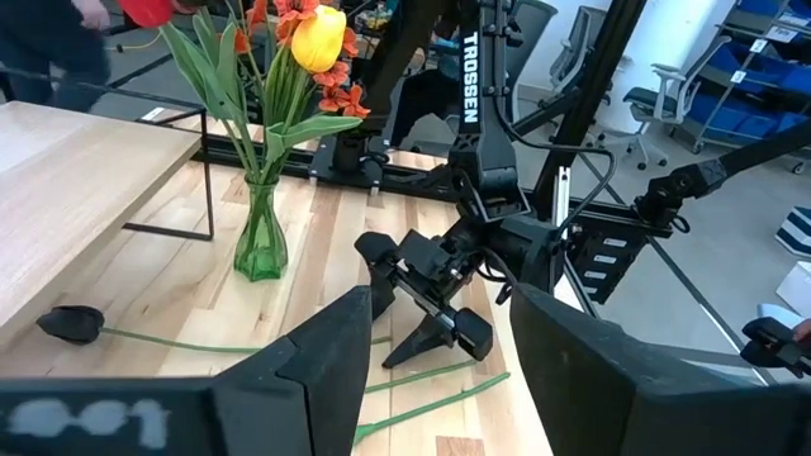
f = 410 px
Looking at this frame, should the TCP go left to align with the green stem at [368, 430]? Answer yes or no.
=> yes
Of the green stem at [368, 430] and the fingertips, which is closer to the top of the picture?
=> the fingertips
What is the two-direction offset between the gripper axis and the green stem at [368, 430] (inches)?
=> left by 1.8in, down by 9.4in
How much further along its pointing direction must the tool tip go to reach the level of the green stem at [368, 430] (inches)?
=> 7.4in
